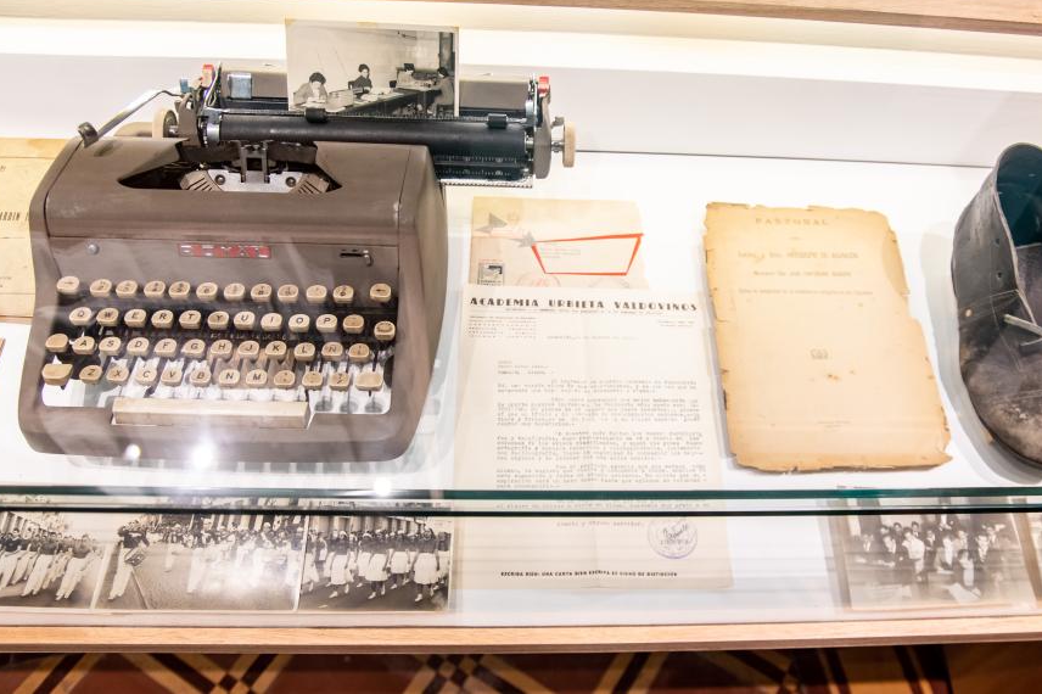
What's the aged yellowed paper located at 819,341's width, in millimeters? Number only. 177
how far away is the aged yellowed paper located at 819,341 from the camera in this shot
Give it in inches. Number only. 39.3
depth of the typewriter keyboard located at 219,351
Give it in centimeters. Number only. 85.0
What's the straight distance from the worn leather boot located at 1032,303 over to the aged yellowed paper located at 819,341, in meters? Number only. 0.189
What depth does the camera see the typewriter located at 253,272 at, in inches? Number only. 33.9
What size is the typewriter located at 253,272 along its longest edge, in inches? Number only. 18.0
